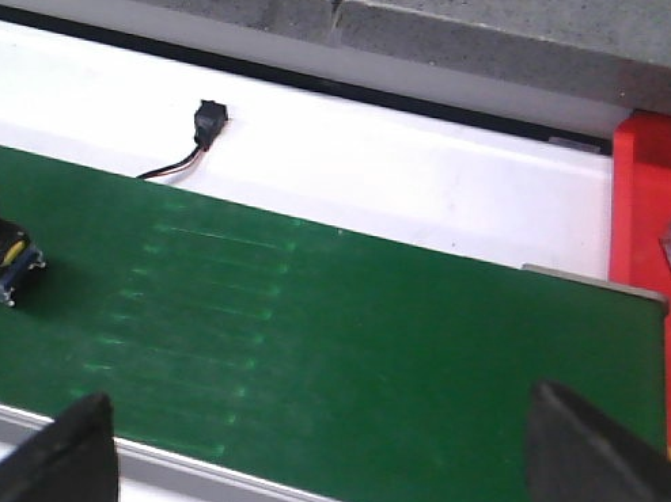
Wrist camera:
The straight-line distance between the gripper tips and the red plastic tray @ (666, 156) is 449 millimeters.
